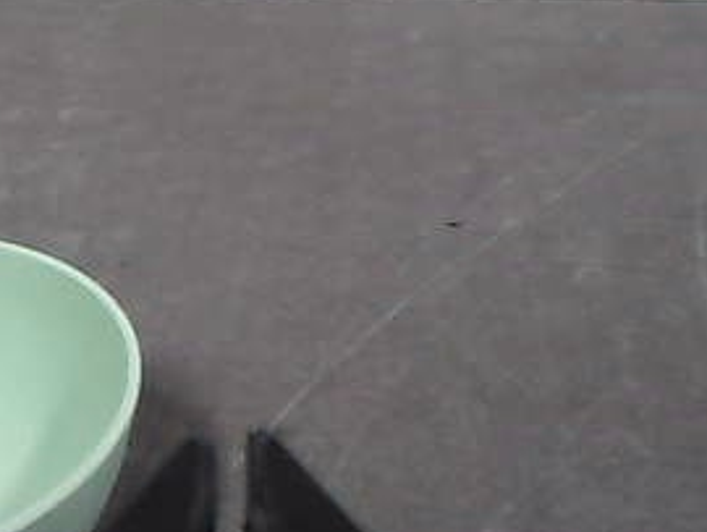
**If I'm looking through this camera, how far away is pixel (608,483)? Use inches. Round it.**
about 14 in

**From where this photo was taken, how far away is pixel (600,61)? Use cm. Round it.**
about 64 cm

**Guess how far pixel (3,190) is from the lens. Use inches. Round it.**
about 19 in

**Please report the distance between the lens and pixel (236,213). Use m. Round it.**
about 0.47 m

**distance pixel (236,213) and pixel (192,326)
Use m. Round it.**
about 0.08 m

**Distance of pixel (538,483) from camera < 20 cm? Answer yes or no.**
no

